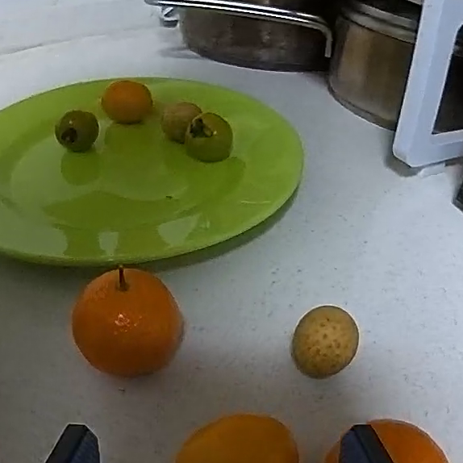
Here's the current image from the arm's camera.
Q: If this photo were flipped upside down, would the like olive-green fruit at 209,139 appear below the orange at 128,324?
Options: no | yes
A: yes
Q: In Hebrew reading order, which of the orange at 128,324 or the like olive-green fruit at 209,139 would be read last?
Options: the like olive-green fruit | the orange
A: the orange
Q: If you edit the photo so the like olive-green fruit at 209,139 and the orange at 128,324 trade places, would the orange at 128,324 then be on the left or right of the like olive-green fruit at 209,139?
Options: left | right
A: right
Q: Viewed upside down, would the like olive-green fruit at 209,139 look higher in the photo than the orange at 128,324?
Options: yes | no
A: no
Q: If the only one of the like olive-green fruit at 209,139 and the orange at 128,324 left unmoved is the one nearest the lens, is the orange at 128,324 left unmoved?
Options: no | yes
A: yes
